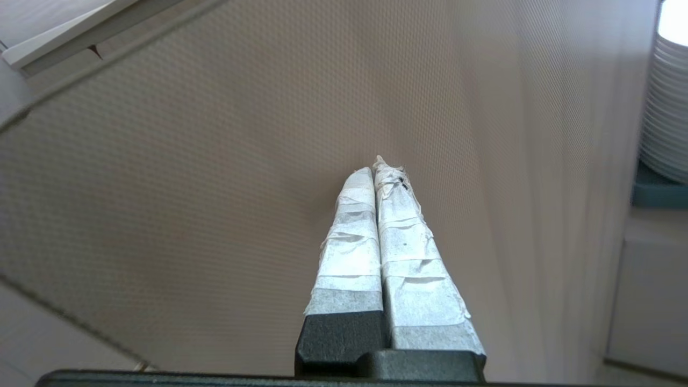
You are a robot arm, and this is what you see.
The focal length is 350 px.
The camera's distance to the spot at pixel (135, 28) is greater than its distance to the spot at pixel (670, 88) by 13.6 cm.
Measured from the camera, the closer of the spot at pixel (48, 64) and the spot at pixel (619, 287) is the spot at pixel (619, 287).
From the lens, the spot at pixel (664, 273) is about 48.8 cm away.
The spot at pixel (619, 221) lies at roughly 47.3 cm from the camera.
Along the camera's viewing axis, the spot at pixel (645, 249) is 47.4 cm out.
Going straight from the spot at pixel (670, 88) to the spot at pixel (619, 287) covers 29.9 cm.
